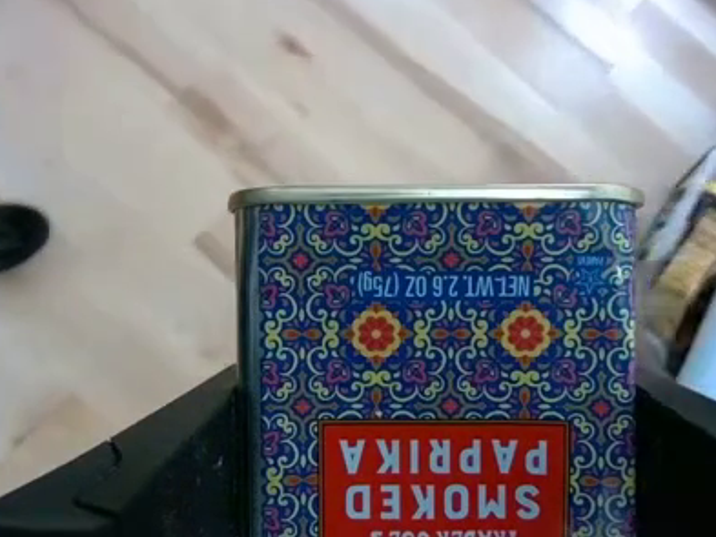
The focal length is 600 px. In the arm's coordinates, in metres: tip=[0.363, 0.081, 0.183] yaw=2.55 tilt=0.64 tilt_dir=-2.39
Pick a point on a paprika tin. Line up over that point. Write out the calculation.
Paprika tin: at (436, 406)
Going straight down, the gripper lands at: (438, 396)
Gap right in the image ≈ -0.005 m
Gap up in the image ≈ -0.003 m
Image right, in the arm's axes = (cos(yaw), sin(yaw)) = (cos(2.55), sin(2.55)) = (-0.830, 0.558)
Image up, in the arm's axes = (-sin(yaw), cos(yaw)) = (-0.558, -0.830)
Move = gap right × image right + gap up × image up = -0.005 × (-0.830, 0.558) + (-0.003) × (-0.558, -0.830) = (0.006, 0.000) m
Target = tip + move = (0.363, 0.081) + (0.006, 0.000) = (0.369, 0.081) m
Distance to move = √(0.006² + 0.000²) = 0.006 m
Lined up already (within 0.02 m)? 0.006 < 0.02, so yes
